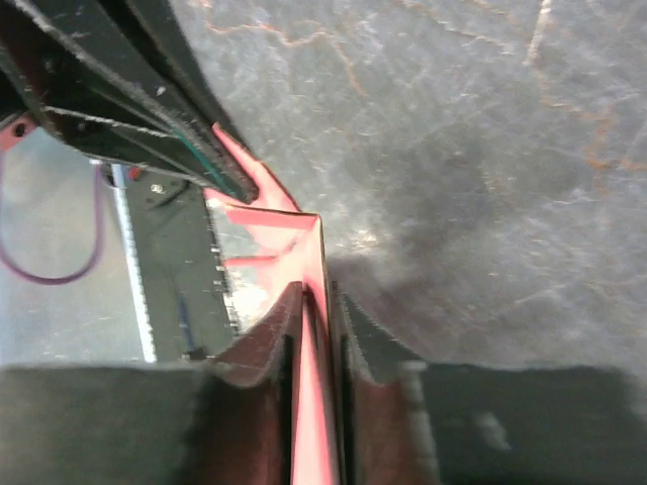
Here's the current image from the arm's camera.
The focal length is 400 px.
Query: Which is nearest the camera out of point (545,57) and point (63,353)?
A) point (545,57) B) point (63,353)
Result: A
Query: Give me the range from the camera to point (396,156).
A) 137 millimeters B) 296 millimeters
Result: B
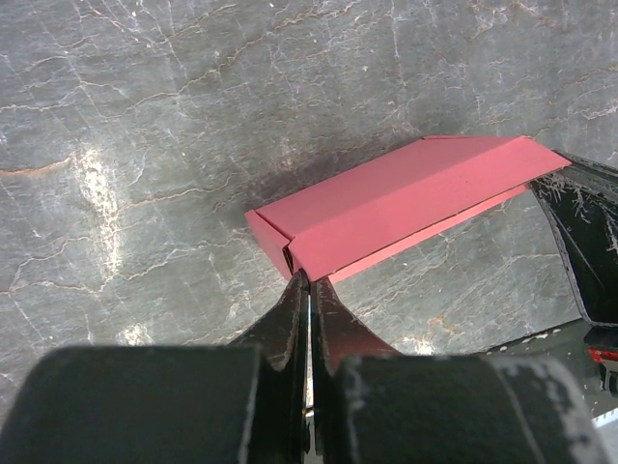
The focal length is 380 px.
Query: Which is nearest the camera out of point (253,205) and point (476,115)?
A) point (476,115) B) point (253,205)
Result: B
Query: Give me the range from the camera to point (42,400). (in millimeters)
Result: 31 millimeters
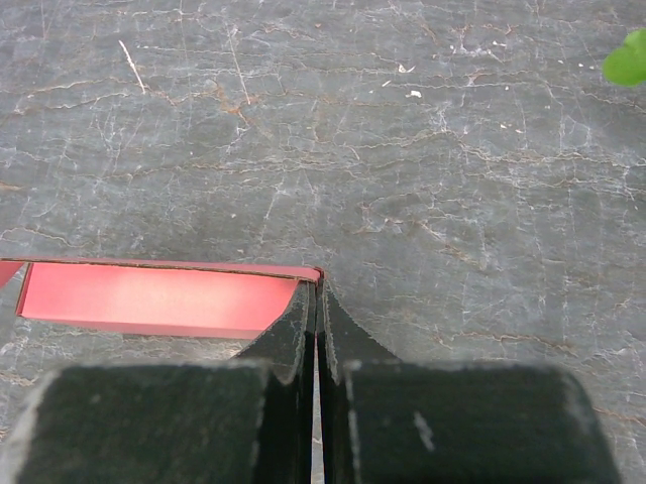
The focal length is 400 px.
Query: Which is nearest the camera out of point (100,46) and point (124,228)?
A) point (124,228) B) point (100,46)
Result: A
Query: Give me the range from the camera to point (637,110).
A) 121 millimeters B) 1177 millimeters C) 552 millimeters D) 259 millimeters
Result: D
